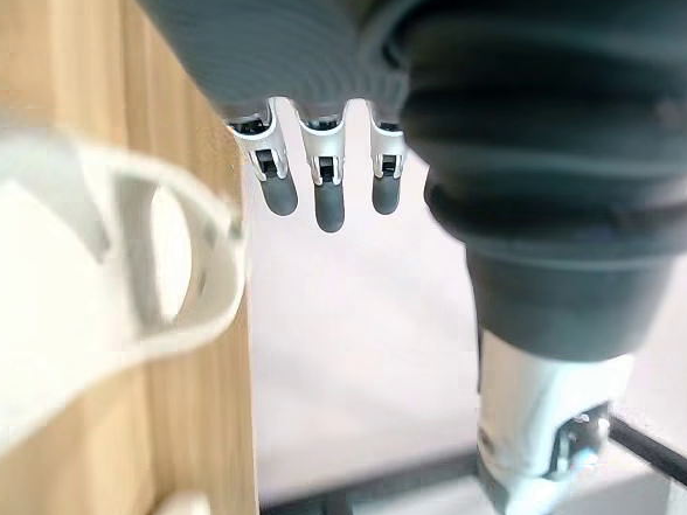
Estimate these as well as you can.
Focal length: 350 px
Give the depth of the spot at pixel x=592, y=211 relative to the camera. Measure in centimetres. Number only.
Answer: 5.2
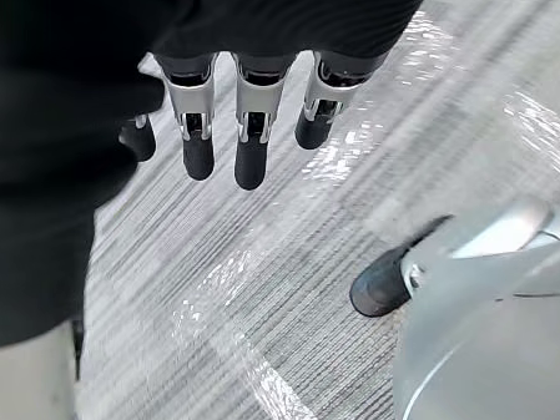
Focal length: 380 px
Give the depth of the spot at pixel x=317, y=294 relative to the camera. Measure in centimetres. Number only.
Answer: 57.6
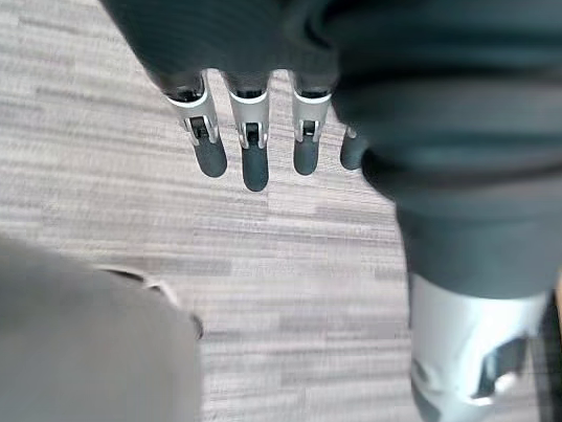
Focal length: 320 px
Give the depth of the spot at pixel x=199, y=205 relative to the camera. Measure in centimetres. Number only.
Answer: 56.9
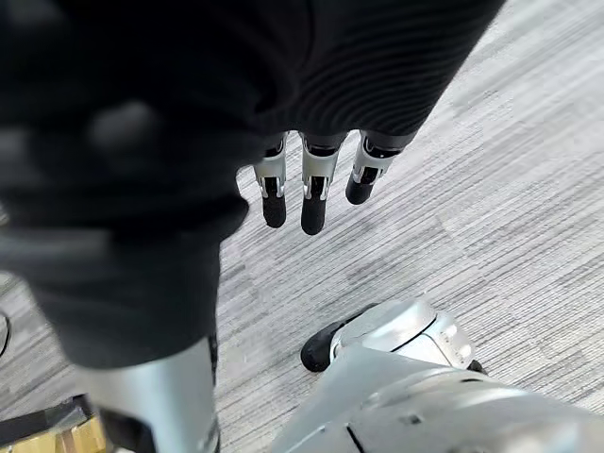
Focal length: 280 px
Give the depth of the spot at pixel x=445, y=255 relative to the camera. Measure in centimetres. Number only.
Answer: 49.9
